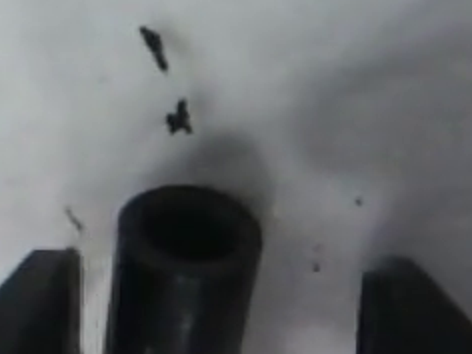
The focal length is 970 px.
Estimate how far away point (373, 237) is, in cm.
11.8
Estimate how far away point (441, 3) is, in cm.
10.4
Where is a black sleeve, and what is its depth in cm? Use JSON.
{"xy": [177, 331], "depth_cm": 11.6}
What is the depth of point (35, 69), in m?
0.124
